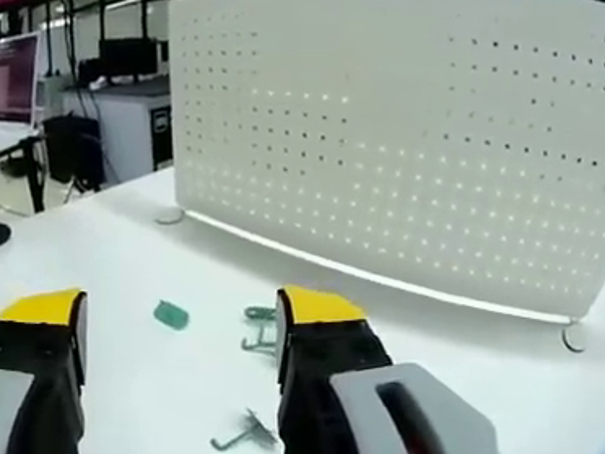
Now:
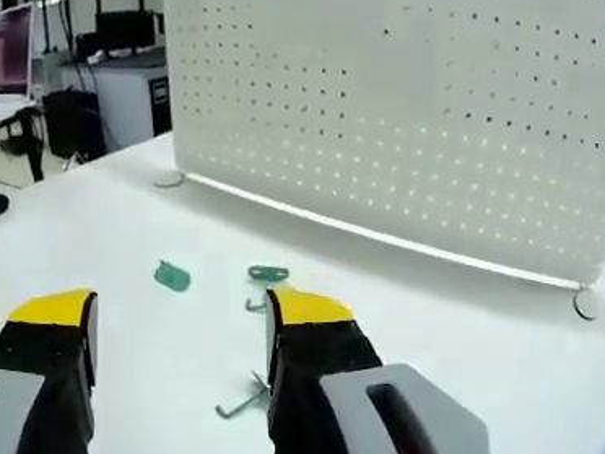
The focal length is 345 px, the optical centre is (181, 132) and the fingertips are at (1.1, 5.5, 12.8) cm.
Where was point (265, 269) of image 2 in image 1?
[261, 309]
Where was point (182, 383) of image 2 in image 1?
[180, 416]
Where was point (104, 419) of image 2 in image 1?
[101, 444]
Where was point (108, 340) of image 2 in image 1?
[106, 373]
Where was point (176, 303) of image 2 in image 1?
[174, 341]
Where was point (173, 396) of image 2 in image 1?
[170, 428]
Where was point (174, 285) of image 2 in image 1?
[173, 323]
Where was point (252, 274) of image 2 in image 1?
[249, 314]
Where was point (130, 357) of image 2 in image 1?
[130, 390]
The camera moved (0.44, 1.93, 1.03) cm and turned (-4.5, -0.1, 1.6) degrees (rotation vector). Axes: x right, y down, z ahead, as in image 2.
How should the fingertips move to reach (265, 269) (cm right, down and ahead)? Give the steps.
Same point in image 1: (261, 309)
Lens distortion: too large to triangulate
Depth by eye ≈ 33.0 cm
Right of the camera ≈ 8.8 cm
Down from the camera ≈ 14.2 cm
From the fingertips = (right, down, depth) - fingertips = (8.8, 14.2, 33.0) - (1.1, 5.5, 12.8) = (7.7, 8.7, 20.2) cm
Between the fingers? no
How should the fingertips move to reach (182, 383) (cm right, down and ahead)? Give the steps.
Same point in image 1: (180, 416)
Lens distortion: too large to triangulate
Depth by eye ≈ 22.5 cm
Right of the camera ≈ 0.1 cm
Down from the camera ≈ 20.3 cm
From the fingertips = (right, down, depth) - fingertips = (0.1, 20.3, 22.5) - (1.1, 5.5, 12.8) = (-1.0, 14.8, 9.7) cm
Between the fingers? no
